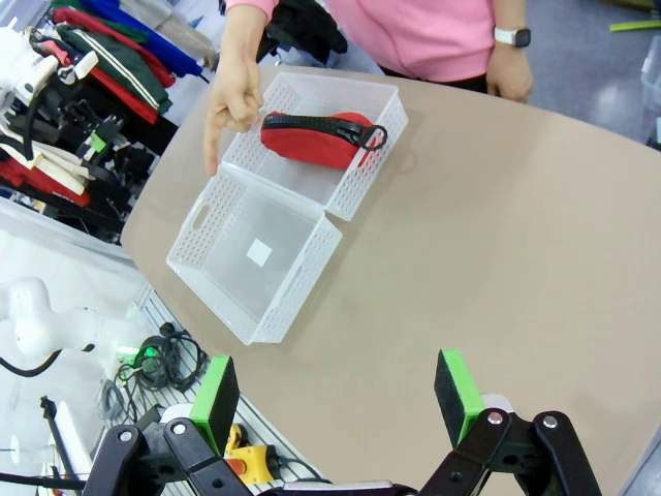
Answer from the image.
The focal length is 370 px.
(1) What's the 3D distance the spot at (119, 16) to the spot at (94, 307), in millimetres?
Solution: Somewhere around 1597 millimetres.
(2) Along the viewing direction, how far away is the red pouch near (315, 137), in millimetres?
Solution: It's about 565 millimetres away.
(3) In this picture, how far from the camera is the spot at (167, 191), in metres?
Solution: That's 0.888 metres.
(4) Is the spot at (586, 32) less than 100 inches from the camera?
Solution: Yes.
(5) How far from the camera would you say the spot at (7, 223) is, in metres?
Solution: I'd estimate 1.405 metres.
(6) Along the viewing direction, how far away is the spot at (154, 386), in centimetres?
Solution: It's about 84.6 centimetres away.
